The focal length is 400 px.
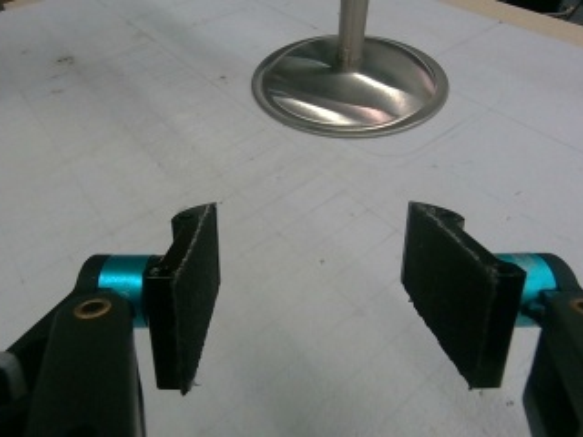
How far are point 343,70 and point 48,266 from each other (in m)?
0.241

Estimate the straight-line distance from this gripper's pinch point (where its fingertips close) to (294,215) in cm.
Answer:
10.8

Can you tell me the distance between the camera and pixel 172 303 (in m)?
0.069

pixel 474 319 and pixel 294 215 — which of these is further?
pixel 294 215

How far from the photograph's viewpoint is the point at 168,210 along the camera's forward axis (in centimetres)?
22.5

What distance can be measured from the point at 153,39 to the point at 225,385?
0.337 m

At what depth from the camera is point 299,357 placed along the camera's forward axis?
0.167 m

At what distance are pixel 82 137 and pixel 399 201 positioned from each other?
220 mm

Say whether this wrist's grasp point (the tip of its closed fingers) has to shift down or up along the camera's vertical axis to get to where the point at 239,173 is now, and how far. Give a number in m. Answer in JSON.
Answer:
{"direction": "up", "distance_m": 0.034}

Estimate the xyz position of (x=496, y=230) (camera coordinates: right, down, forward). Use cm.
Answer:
(10.6, 0.6, 21.0)

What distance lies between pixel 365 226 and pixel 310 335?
69mm

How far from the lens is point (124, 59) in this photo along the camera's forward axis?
0.349 metres

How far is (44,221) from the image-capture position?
8.71 inches

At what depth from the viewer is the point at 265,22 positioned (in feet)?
1.270

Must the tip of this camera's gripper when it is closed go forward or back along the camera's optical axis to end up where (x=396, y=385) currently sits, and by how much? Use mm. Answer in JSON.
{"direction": "forward", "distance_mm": 47}

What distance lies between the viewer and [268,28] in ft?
1.241

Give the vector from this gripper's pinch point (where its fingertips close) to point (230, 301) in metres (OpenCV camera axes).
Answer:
(-0.032, 0.033, 0.073)

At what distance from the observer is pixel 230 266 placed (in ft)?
0.650

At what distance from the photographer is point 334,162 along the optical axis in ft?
0.814

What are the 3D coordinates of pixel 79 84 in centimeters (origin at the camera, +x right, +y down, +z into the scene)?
(-17.8, -11.2, 32.1)

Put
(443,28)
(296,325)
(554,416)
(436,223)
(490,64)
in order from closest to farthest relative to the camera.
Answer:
(554,416), (436,223), (296,325), (490,64), (443,28)

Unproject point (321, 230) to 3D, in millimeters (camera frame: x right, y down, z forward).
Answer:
(16, 6, 213)

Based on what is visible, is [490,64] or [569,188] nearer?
[569,188]

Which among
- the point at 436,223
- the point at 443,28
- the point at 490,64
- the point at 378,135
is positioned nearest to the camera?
the point at 436,223

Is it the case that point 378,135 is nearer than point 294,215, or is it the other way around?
point 294,215

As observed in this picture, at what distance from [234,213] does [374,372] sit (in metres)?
0.110

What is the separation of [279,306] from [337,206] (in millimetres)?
70
